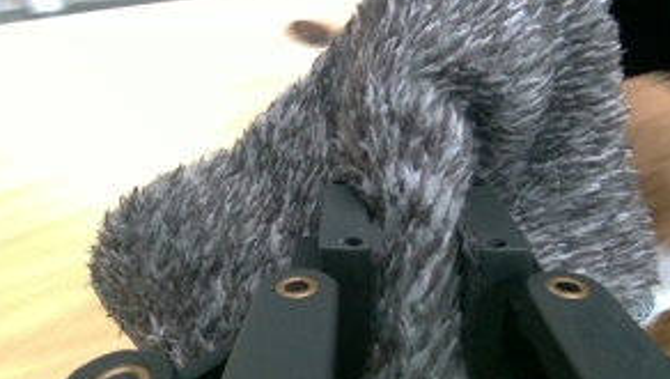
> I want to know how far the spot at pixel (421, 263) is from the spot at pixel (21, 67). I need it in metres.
about 0.381 metres
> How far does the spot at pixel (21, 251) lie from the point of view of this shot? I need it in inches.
about 10.7 inches
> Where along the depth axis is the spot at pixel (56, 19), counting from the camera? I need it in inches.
about 16.4 inches
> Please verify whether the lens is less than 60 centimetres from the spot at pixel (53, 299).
yes
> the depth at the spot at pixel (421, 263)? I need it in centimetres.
about 8.8 centimetres
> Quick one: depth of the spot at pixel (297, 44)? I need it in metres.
about 0.454 metres
